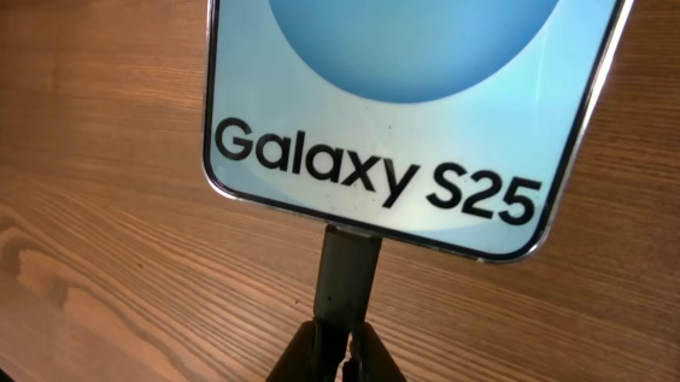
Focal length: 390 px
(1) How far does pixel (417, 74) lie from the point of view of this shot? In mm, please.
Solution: 67 mm
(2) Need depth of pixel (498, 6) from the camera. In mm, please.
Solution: 62 mm
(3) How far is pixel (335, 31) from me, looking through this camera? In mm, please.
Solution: 69 mm
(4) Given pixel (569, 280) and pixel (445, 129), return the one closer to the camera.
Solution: pixel (445, 129)
